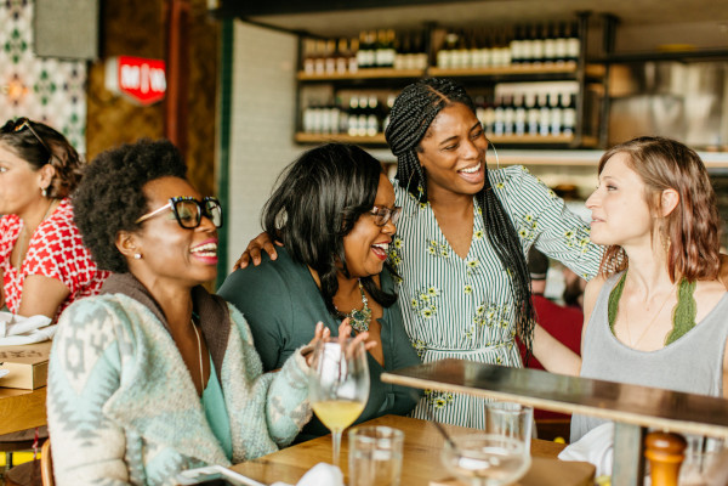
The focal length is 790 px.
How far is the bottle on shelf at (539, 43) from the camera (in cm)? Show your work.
Edge pixels: (539, 23), (537, 63)
True size ~ 29.2 cm
Apparent size = sqrt((539 - 537)**2 + (63 - 23)**2) = 40 px
Depth = focal length * true size / apparent size = 790 * 29.2 / 40 = 576.7 cm
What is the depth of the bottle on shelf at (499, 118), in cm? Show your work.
Edge pixels: (501, 97), (500, 135)
True size ~ 29.2 cm
Apparent size = sqrt((501 - 500)**2 + (135 - 97)**2) = 38 px
Depth = focal length * true size / apparent size = 790 * 29.2 / 38 = 607.1 cm
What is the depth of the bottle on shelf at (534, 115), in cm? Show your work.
Edge pixels: (533, 95), (533, 135)
True size ~ 29.4 cm
Apparent size = 135 - 95 = 40 px
Depth = focal length * true size / apparent size = 790 * 29.4 / 40 = 580.6 cm
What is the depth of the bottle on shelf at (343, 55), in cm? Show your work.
Edge pixels: (344, 38), (342, 72)
True size ~ 29.9 cm
Apparent size = sqrt((344 - 342)**2 + (72 - 38)**2) = 34 px
Depth = focal length * true size / apparent size = 790 * 29.9 / 34 = 694.7 cm
